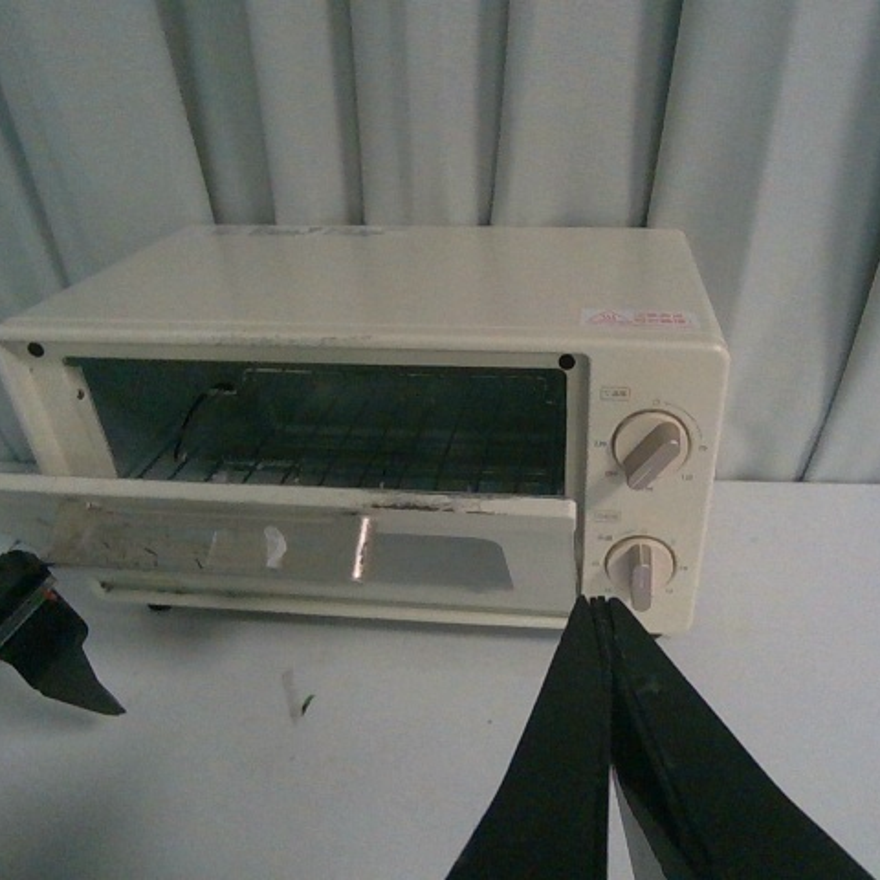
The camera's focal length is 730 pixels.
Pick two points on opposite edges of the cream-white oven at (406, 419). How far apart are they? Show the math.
Physical span ≈ 35.6 cm
Endpoints: (13, 402), (718, 433)
Span in the image = √((718 - 13)² + (433 - 402)²) = 706 px
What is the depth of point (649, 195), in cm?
48.8
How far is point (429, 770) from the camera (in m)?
0.376
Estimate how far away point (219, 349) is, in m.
0.347
